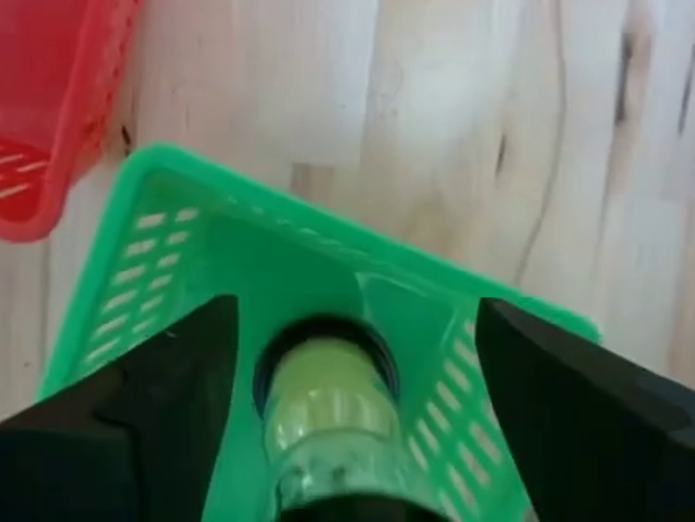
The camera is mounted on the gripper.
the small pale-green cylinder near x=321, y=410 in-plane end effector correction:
left by 0.8 cm, down by 2.6 cm
